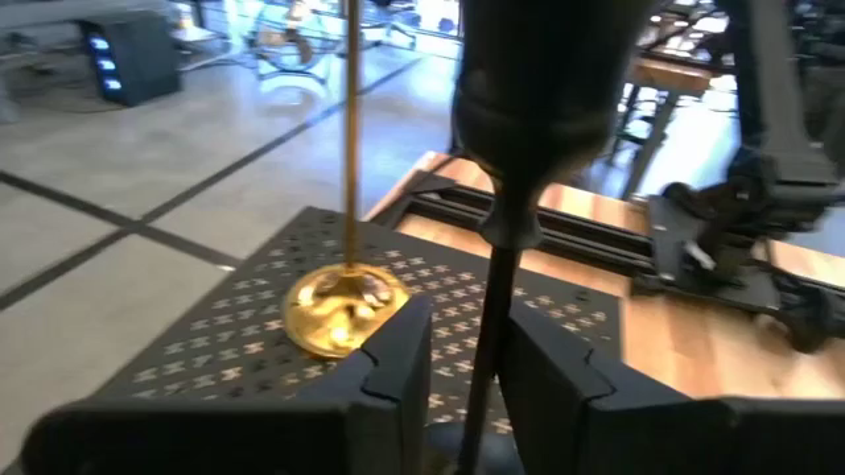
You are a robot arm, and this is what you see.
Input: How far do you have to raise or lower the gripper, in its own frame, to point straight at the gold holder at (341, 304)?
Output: 0.047 m down.
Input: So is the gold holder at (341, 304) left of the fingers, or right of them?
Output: left
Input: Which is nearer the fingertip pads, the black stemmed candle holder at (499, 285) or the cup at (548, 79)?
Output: black stemmed candle holder
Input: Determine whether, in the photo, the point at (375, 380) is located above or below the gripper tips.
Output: Below.
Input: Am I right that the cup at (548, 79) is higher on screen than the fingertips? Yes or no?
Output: Yes.
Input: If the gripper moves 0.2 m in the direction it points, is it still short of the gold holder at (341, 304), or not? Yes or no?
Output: No.
